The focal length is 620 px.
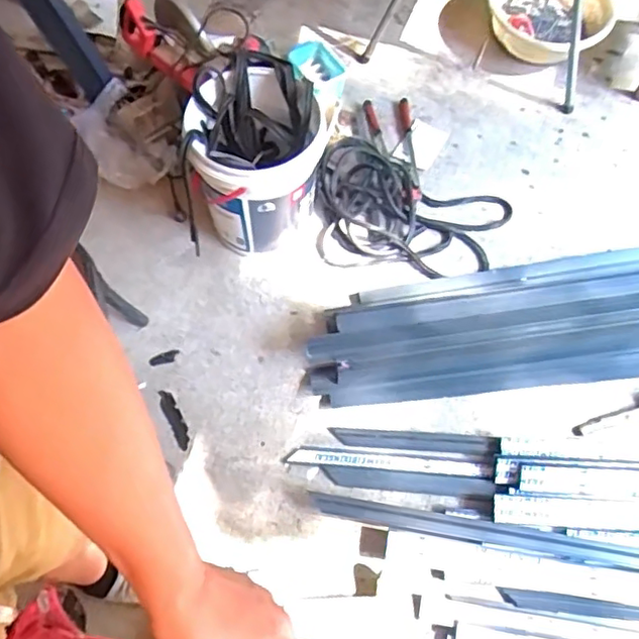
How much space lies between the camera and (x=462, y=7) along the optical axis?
2.022 m

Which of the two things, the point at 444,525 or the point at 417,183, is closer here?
the point at 444,525

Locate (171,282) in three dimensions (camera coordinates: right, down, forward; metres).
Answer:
(-0.386, -0.097, 1.599)

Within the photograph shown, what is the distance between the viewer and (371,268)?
1.648 m

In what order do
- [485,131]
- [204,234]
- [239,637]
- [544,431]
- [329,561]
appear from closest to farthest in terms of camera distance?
[239,637]
[329,561]
[544,431]
[204,234]
[485,131]

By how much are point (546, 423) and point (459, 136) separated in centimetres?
88.8

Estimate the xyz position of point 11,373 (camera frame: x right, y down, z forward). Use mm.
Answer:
(-163, 28, 323)

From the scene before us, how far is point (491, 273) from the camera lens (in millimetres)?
1631

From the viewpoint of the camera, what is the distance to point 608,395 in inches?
59.80

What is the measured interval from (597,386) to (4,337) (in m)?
1.493

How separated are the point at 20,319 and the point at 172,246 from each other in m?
1.376

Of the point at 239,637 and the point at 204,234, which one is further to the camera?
the point at 204,234

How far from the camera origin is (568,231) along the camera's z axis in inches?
68.32

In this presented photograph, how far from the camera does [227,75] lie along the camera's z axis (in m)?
1.449

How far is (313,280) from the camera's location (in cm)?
162.4

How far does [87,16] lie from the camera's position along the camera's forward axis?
6.422 feet

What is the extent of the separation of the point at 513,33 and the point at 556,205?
24.16 inches

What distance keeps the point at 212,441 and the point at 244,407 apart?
4.29 inches

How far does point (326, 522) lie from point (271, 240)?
2.331ft

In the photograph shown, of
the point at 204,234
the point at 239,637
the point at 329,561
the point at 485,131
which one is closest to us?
the point at 239,637

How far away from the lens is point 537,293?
4.995 ft

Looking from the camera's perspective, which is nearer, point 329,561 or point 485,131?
point 329,561

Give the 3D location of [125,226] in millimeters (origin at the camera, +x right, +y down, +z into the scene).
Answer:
(-522, -250, 1656)
